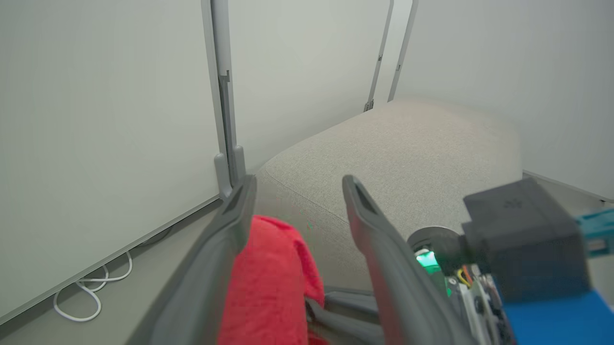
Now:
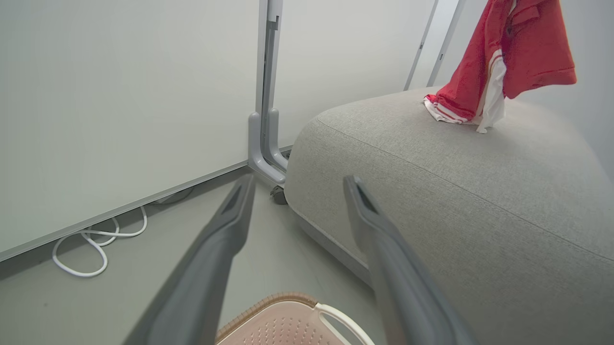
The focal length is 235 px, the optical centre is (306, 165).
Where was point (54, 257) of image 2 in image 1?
[55, 306]
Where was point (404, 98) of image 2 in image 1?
[345, 134]
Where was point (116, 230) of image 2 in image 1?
[106, 275]
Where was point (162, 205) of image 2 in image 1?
[144, 246]
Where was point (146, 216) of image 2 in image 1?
[130, 259]
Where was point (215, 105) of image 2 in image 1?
[180, 156]
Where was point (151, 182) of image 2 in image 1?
[130, 231]
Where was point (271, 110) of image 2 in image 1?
[236, 147]
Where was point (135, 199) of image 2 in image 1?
[118, 247]
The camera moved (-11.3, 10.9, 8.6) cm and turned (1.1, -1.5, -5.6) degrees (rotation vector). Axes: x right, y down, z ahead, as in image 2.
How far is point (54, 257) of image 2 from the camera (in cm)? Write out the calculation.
Same point in image 1: (55, 306)
Lens distortion: too large to triangulate
Depth ≈ 48.9 cm
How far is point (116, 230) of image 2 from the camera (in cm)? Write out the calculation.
Same point in image 1: (106, 275)
Lens distortion: too large to triangulate
Depth ≈ 57.2 cm
